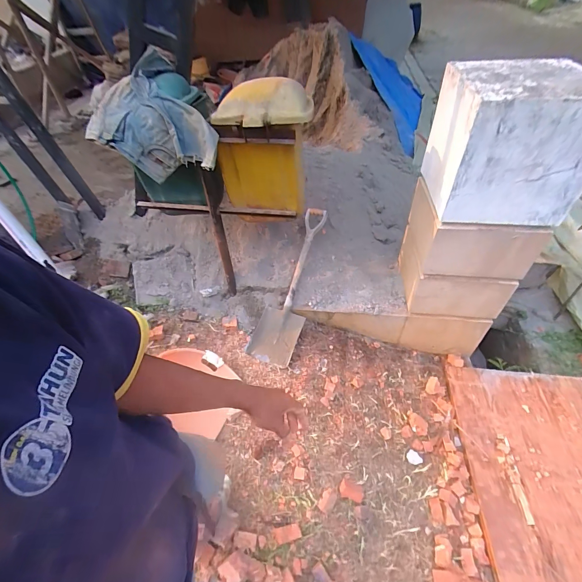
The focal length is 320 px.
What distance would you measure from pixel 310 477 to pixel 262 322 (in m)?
0.718

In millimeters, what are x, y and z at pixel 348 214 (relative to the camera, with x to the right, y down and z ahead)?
(309, -412, 1721)

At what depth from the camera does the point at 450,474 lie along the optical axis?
131.6 centimetres

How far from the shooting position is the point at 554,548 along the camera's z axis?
1.114m

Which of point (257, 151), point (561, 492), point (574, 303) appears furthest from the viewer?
point (574, 303)

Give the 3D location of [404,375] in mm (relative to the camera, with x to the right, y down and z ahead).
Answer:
(593, 440, 1659)

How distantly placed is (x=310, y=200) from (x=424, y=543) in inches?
60.91

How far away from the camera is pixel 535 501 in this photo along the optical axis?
1.220 m

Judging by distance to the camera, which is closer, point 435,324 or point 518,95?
point 518,95

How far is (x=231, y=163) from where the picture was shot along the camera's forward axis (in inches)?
46.02

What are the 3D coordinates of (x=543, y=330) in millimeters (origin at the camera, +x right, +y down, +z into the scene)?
(1366, 211, 1719)

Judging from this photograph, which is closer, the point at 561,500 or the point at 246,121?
the point at 246,121

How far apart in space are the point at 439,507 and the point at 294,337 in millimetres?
892

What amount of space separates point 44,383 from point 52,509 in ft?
0.220

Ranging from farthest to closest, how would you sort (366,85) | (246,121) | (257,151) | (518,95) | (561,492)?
(366,85) → (561,492) → (257,151) → (246,121) → (518,95)

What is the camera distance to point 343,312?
1.603 meters

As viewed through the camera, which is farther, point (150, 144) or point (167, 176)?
point (167, 176)

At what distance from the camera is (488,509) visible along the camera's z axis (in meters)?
1.221

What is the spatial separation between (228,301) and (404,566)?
1313mm

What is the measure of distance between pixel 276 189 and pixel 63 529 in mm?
1214

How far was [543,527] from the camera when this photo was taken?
116.0cm

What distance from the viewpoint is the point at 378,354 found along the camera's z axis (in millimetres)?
1669

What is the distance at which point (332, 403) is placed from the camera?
142.6 centimetres
